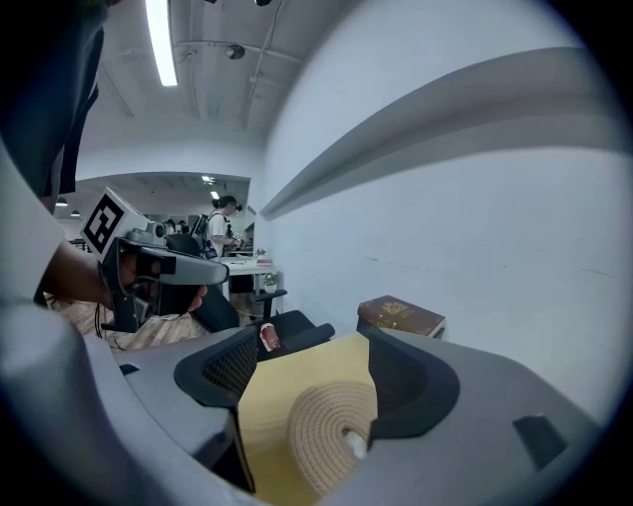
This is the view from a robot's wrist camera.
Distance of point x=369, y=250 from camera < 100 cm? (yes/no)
Yes.
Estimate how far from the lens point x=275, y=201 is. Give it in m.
1.575 m.
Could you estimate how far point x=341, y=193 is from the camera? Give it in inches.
30.1 in.
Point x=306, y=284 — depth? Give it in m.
1.136 m.
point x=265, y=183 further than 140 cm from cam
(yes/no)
Yes.
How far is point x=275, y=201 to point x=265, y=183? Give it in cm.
54.3 cm.
